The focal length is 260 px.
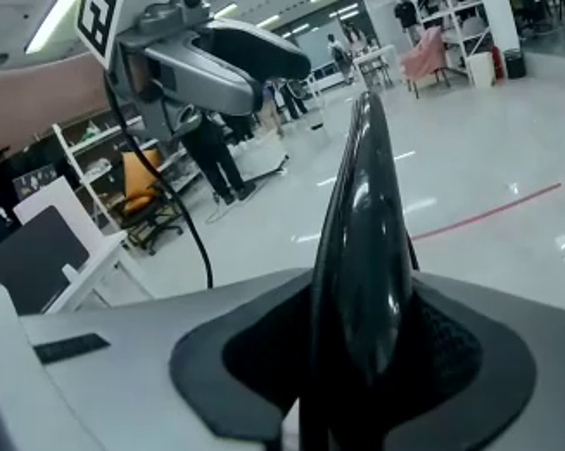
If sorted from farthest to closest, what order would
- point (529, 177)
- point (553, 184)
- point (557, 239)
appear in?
point (529, 177)
point (553, 184)
point (557, 239)

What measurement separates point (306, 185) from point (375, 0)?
4.42 metres

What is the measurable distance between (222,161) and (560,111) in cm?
334.2

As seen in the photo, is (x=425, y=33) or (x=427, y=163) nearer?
(x=427, y=163)

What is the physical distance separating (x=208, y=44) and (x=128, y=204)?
3.28 m

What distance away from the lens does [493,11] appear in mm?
1666

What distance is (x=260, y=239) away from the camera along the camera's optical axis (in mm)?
2170

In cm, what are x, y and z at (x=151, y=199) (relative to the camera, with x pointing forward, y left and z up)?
(304.3, 150.7, 23.0)

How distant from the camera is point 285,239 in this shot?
1.99m

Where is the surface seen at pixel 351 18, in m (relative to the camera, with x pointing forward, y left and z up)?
(3.999, -1.189, 4.105)

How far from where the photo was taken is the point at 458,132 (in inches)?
71.40

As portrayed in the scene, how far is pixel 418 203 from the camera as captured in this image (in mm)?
1492

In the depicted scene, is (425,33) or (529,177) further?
(425,33)

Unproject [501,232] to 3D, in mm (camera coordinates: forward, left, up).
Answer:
(994, -1019, -104)

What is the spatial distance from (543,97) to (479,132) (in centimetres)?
83.6

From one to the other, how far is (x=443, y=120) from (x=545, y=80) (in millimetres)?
1340

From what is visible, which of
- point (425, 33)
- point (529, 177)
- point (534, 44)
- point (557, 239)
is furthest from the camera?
point (425, 33)

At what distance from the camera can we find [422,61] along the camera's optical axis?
2679 mm

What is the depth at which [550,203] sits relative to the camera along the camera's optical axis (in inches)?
34.71

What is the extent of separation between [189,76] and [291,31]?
577.3cm

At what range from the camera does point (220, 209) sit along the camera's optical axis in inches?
123.03

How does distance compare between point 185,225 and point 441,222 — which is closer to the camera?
point 441,222

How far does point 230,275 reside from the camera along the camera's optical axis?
1.98 m
